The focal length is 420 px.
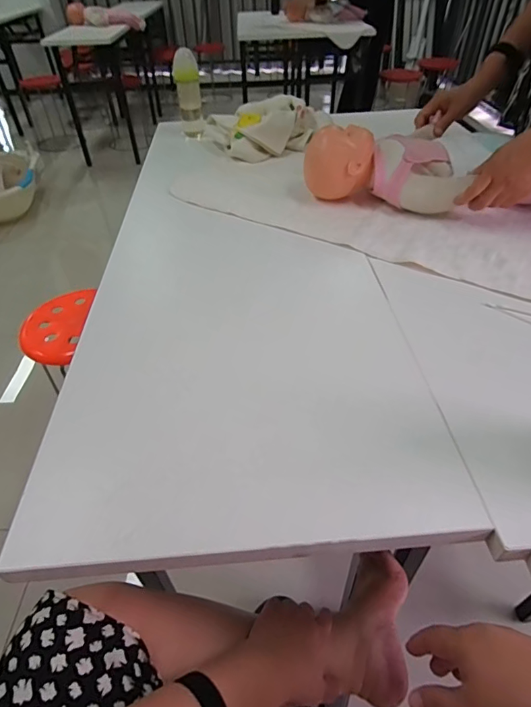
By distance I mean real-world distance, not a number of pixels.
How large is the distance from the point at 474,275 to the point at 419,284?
8.3 centimetres

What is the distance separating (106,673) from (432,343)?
0.49m

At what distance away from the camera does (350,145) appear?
0.72 m

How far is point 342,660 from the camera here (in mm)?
494

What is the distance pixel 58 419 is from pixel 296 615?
0.34 metres

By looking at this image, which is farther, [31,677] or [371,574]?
[371,574]

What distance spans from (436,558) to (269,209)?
35.39 inches

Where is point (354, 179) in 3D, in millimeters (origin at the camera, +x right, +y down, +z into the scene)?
(155, -305, 740)

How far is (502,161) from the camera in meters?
0.64

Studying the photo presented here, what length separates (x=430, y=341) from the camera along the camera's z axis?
0.54 metres

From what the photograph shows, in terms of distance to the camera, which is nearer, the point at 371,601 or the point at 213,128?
the point at 371,601

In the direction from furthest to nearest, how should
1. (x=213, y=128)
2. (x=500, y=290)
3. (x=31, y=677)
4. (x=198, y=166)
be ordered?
(x=213, y=128), (x=198, y=166), (x=500, y=290), (x=31, y=677)

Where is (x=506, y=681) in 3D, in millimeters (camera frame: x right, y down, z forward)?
(150, 205, 264)

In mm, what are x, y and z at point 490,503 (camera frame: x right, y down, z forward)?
(200, 133, 376)

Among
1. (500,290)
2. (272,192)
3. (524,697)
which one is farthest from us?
(272,192)

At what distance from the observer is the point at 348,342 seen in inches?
20.95

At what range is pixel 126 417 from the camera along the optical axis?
1.572 ft

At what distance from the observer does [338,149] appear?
71.8cm

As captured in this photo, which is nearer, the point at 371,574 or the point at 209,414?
the point at 209,414

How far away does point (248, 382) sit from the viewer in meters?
0.53

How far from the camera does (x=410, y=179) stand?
712mm

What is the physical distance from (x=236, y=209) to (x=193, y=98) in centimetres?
48.0

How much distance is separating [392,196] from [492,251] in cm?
19.7
